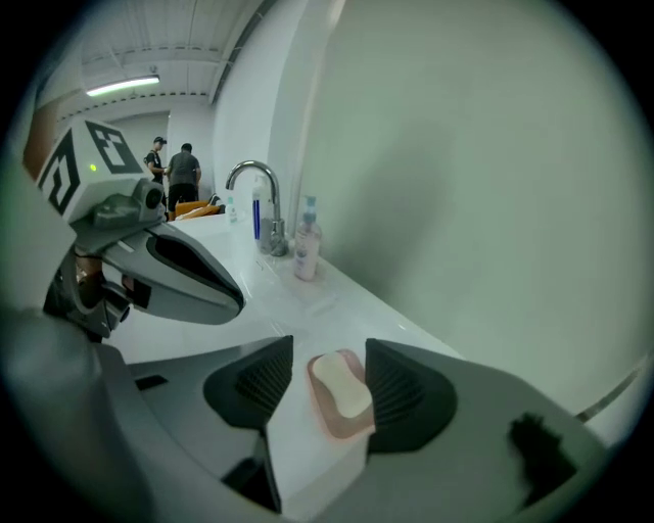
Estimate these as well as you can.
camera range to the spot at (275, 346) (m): 0.08
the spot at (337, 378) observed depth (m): 0.18
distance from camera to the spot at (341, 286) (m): 0.33
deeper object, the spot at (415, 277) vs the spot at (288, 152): spot at (288, 152)
